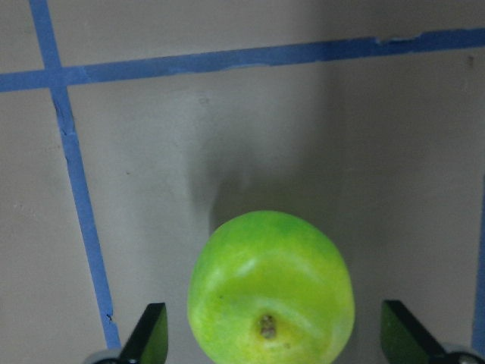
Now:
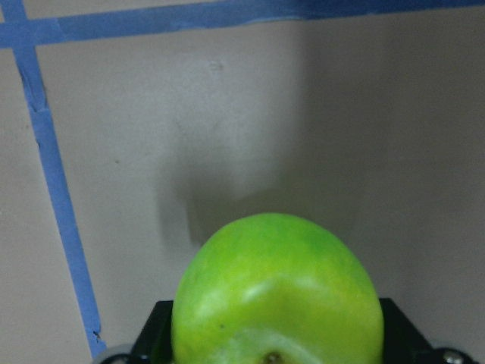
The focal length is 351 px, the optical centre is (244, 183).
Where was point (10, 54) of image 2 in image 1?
[47, 92]
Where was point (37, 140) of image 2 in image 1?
[66, 157]
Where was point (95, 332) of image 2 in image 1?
[108, 315]
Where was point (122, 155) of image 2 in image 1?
[132, 168]
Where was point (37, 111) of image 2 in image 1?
[67, 134]
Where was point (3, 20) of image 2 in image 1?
[43, 68]
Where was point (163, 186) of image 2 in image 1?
[163, 192]
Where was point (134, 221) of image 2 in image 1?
[140, 221]
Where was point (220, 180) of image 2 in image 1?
[208, 187]
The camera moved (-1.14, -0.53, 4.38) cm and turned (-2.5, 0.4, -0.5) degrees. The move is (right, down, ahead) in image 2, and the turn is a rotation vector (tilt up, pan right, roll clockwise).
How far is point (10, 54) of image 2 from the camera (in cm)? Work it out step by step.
In image 1: (47, 92)
Lens distortion: small
Without the rotation = (47, 92) rotated by (2.5, -0.4, 0.5) degrees = (42, 73)
Shift in x = 42 - 10 = 32 px
Pixels from centre = 42 - 244 = -202 px
Depth = (focal length * move right - pixels from centre * move ahead) / shift = (351 * (-1.14) - (-202) * 4.38) / 32 = (-400.14 - (-884.76)) / 32 = 484.62 / 32 = 15.1 cm
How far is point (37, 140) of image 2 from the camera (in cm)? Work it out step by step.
In image 1: (66, 157)
Lens distortion: small
Without the rotation = (66, 157) rotated by (2.5, -0.4, 0.5) degrees = (62, 140)
Shift in x = 62 - 37 = 25 px
Pixels from centre = 62 - 244 = -182 px
Depth = (focal length * move right - pixels from centre * move ahead) / shift = (351 * (-1.14) - (-182) * 4.38) / 25 = (-400.14 - (-797.16)) / 25 = 397.02 / 25 = 15.9 cm
